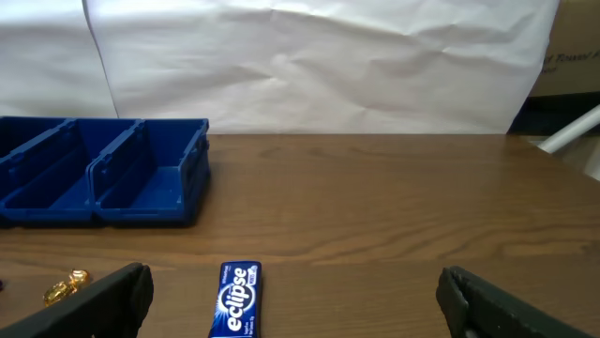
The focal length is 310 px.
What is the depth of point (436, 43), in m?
0.552
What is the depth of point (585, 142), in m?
0.808
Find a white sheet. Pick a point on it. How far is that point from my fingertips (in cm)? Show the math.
Where the fingertips would meet: at (299, 266), depth ≈ 9.9 cm
White sheet: at (309, 66), depth ≈ 55.2 cm
Ahead = object depth − fingertip depth = 55.2 − 9.9 = 45.3 cm
Right of the fingertips ≈ 2.0 cm
Down from the fingertips ≈ -22.1 cm
Distance = √(ahead² + right² + down²) = √(45.3² + 2.0² + (-22.1)²) = 50.4 cm
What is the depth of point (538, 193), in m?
0.461
